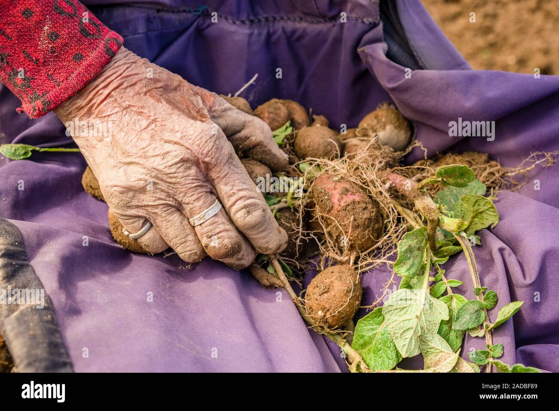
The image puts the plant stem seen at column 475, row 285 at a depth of 33.8 centimeters.
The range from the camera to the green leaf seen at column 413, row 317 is 33.5 centimeters.
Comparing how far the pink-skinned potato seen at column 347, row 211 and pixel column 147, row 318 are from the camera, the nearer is pixel column 147, row 318.
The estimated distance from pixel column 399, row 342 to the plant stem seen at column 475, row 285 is 5.4 centimeters.
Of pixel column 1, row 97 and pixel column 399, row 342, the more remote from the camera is pixel column 1, row 97.
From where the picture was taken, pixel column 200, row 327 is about 33.1 centimeters away.
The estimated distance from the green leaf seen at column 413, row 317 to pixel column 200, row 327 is 11.7 centimeters.
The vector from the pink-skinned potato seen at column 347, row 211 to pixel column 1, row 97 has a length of 23.8 centimeters.
